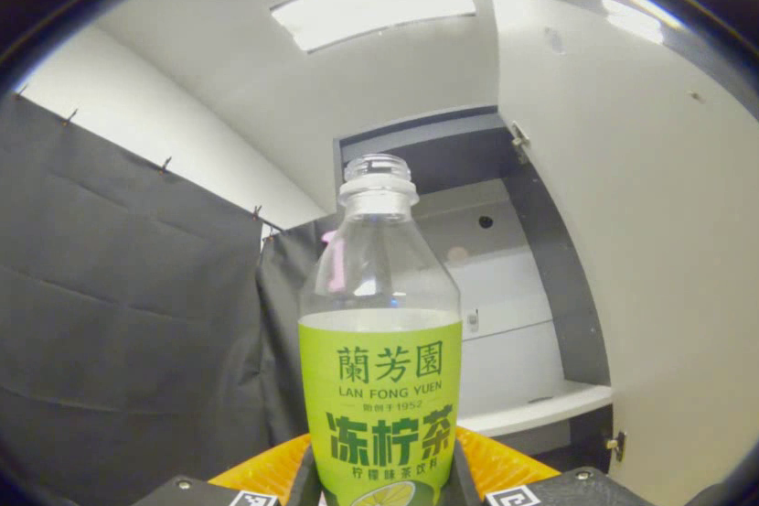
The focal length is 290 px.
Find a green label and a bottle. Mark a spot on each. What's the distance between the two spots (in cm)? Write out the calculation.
Green label: at (379, 374), depth ≈ 8.3 cm
Bottle: at (379, 296), depth ≈ 9.0 cm
Gap across the image ≈ 2.6 cm
Depth gap = 9.0 - 8.3 = 0.7 cm
Total distance = sqrt(gap across the image^2 + depth gap^2) = sqrt(2.6^2 + 0.7^2) = 2.7 cm
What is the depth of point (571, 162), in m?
0.327
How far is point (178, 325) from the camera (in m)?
0.880
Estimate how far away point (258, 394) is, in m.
1.005
